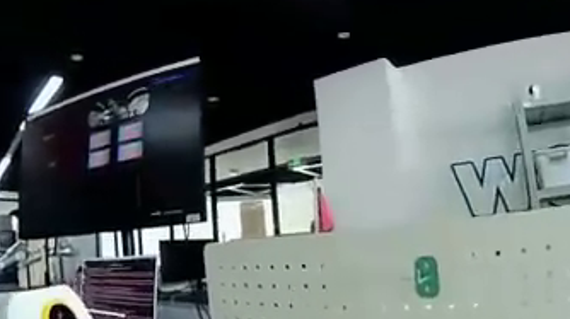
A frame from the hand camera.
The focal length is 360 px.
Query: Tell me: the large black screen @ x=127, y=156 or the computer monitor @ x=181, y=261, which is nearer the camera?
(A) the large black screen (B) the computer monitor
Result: A
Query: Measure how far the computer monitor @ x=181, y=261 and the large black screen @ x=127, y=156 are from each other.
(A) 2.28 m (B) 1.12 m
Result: A
